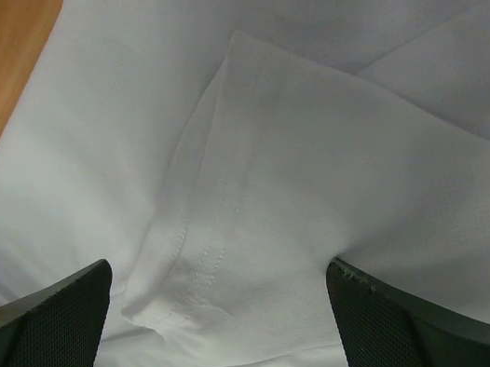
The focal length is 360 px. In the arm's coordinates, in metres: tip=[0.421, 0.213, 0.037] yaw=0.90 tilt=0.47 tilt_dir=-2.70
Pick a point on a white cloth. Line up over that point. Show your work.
White cloth: pixel (300, 165)
Spot straight below the gripper: (238, 244)
Error right in the image ~ 0.023 m
Error up in the image ~ 0.045 m
Image right, in the arm's axes = (cos(yaw), sin(yaw)) = (cos(0.90), sin(0.90)) = (0.622, 0.783)
Image up, in the arm's axes = (-sin(yaw), cos(yaw)) = (-0.783, 0.622)
Move = error right * image right + error up * image up = 0.023 * (0.622, 0.783) + 0.045 * (-0.783, 0.622) = (-0.021, 0.046) m
Target = tip + move = (0.421, 0.213) + (-0.021, 0.046) = (0.400, 0.259) m
Distance to move = sqrt((-0.021)**2 + 0.046**2) = 0.051 m
Lined up before moving (within 0.02 m)? 0.051 >= 0.02, so no
